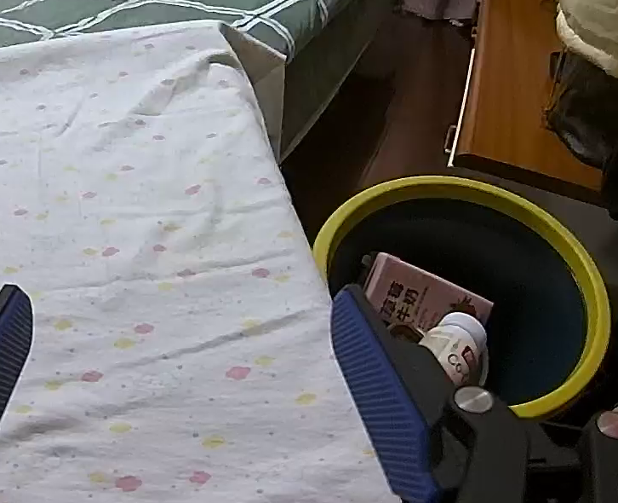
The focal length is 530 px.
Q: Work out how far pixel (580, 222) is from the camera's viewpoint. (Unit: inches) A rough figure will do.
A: 28 in
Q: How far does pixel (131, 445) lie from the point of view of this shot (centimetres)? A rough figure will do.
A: 21 cm
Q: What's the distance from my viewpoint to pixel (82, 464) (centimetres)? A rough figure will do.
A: 20 cm
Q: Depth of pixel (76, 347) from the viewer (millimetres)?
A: 246 mm
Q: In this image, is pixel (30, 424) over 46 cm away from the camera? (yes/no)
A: no
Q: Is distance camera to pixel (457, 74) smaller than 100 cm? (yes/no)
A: no
